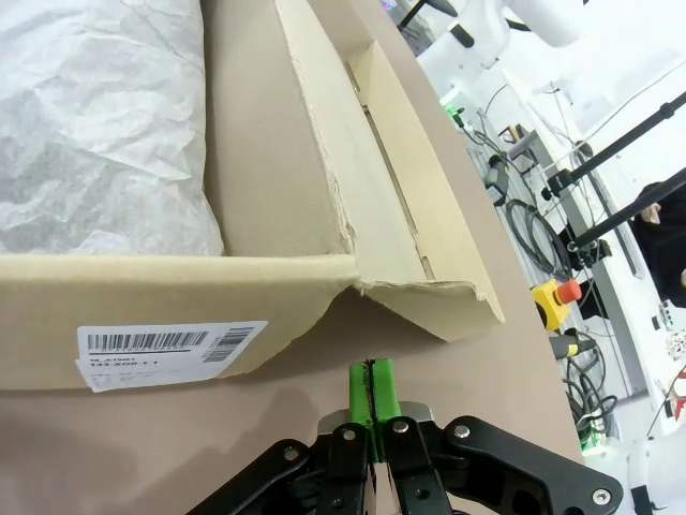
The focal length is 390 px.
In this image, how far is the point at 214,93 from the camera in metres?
0.20

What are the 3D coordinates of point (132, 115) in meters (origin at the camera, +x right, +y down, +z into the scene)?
(-0.087, -0.065, 0.129)

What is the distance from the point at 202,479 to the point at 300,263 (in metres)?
0.12

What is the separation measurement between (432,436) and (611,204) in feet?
4.23

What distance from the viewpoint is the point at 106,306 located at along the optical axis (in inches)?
2.61

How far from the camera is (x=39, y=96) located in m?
0.09

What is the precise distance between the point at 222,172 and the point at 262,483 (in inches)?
5.83

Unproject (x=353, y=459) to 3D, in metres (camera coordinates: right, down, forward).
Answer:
(0.001, 0.045, 0.089)

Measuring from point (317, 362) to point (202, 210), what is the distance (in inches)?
4.11

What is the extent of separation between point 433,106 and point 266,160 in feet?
1.33

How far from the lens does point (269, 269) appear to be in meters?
0.08

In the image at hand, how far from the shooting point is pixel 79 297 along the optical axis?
0.06 m

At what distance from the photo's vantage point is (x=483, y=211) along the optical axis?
416 mm

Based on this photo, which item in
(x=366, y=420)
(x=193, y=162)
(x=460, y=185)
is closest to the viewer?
(x=366, y=420)

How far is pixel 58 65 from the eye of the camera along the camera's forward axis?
0.324 feet

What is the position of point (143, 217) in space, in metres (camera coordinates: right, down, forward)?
(-0.072, -0.021, 0.121)

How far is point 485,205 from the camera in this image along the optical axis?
16.67 inches

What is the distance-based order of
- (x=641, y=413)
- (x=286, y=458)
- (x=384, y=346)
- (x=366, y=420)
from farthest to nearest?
(x=641, y=413) > (x=384, y=346) > (x=366, y=420) > (x=286, y=458)

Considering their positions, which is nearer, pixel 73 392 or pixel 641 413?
pixel 73 392

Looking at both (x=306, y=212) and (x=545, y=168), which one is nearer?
(x=306, y=212)

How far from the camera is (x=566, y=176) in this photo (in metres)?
0.87

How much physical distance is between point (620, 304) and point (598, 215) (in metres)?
0.27
